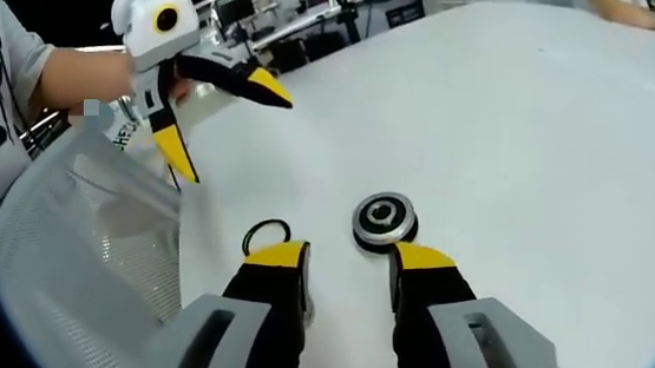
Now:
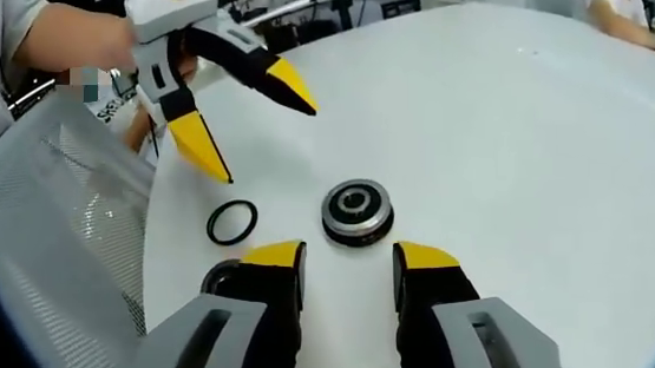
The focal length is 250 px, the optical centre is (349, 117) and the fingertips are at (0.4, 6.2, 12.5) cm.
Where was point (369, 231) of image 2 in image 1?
[396, 240]
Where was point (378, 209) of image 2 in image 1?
[403, 219]
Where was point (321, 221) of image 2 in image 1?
[352, 232]
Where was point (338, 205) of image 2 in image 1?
[367, 217]
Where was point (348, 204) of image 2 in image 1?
[377, 216]
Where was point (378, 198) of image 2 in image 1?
[403, 209]
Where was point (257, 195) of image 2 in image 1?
[288, 213]
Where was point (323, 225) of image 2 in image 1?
[354, 236]
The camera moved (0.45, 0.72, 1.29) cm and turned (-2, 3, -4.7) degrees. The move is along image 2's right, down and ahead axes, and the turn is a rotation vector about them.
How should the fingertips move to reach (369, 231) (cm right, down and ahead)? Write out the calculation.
Same point in image 1: (396, 240)
Lens distortion: too large to triangulate
Depth ≈ 12.6 cm
Right of the camera ≈ 1.1 cm
Down from the camera ≈ 6.2 cm
From the fingertips = (right, down, depth) − fingertips = (1.1, 6.2, 12.6) − (0.4, 6.2, 12.5) = (0.7, 0.0, 0.1) cm
Between the fingers? yes
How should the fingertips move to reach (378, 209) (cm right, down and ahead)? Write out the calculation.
Same point in image 1: (403, 219)
Lens distortion: small
Without the rotation = (403, 219) rotated by (2, -3, 4.7) degrees = (381, 212)
Parallax in x = 381 − 378 = 3 px, too small to triangulate
Depth ≈ 13.3 cm
Right of the camera ≈ 1.6 cm
Down from the camera ≈ 5.1 cm
From the fingertips = (right, down, depth) − fingertips = (1.6, 5.1, 13.3) − (0.4, 6.2, 12.5) = (1.2, -1.1, 0.8) cm
Between the fingers? maybe
